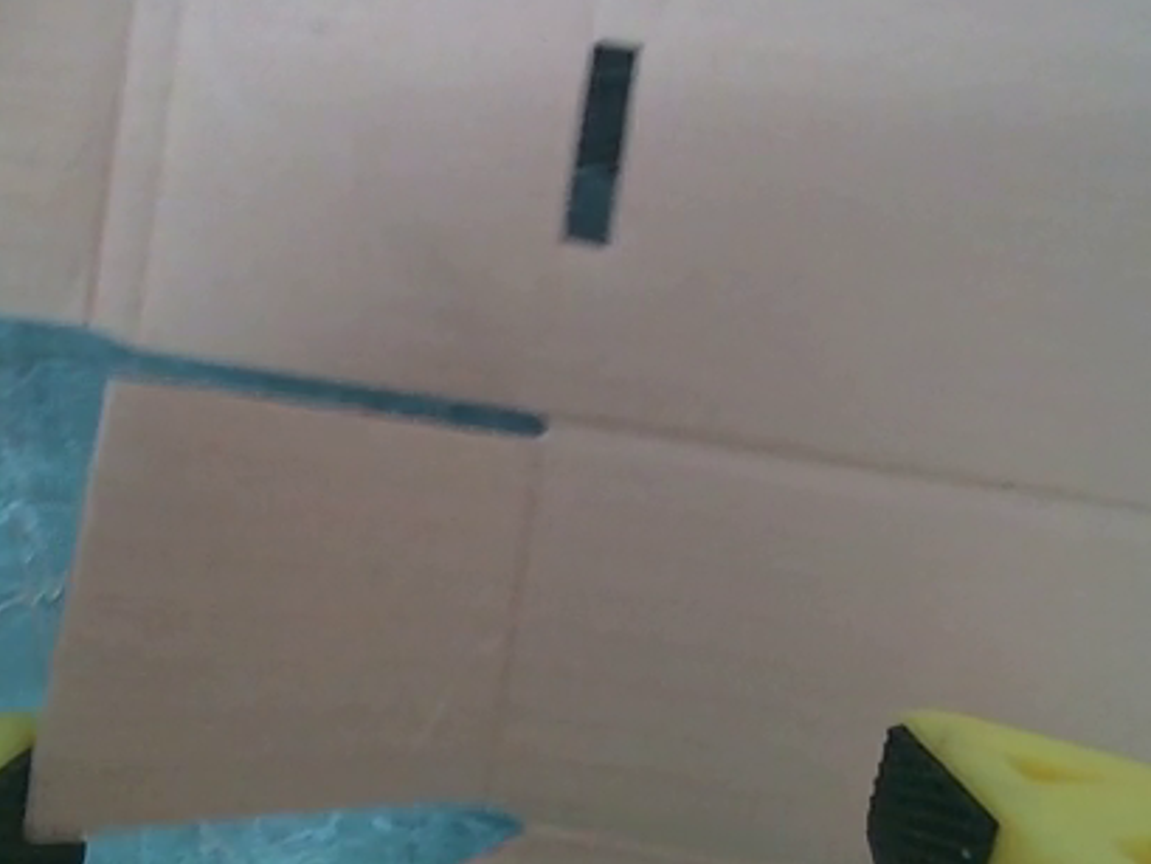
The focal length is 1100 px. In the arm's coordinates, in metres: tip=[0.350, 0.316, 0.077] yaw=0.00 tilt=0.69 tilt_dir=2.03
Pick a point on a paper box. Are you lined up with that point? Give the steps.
Paper box: pixel (825, 105)
Spot straight below the gripper: (502, 745)
Error right in the image: about 0.031 m
Error up in the image: about 0.059 m
Image right, in the arm's axes = (cos(yaw), sin(yaw)) = (cos(0.00), sin(0.00)) = (1.000, 0.000)
Image up, in the arm's axes = (-sin(yaw), cos(yaw)) = (0.000, 1.000)
Move = error right * image right + error up * image up = 0.031 * (1.000, 0.000) + 0.059 * (0.000, 1.000) = (0.031, 0.059) m
Goal = tip + move = (0.350, 0.316) + (0.031, 0.059) = (0.381, 0.375) m
Length of the move = sqrt(0.031^2 + 0.059^2) = 0.067 m
Lined up (within 0.02 m)? 0.067 >= 0.02, so no
